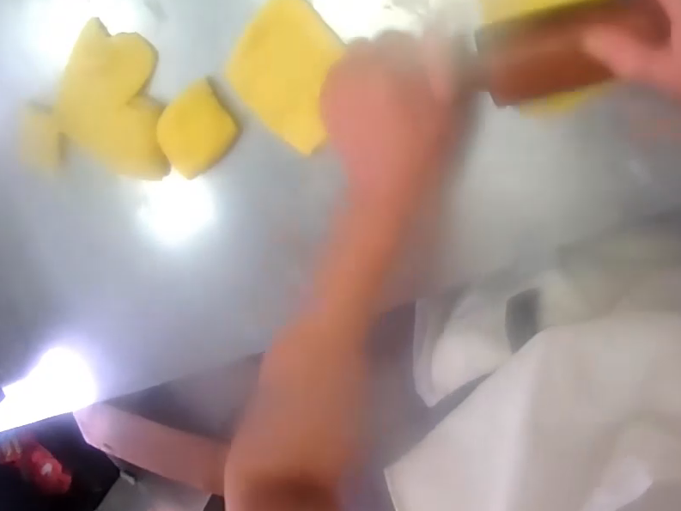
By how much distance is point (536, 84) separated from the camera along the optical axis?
310 mm

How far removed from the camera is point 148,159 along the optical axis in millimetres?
503

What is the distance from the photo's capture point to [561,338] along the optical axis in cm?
28.2

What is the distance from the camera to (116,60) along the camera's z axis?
1.528 ft

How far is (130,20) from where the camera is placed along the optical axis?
0.45 m

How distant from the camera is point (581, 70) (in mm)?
289

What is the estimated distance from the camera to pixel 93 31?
1.514ft

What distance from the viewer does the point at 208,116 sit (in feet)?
1.41

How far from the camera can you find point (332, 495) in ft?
1.09
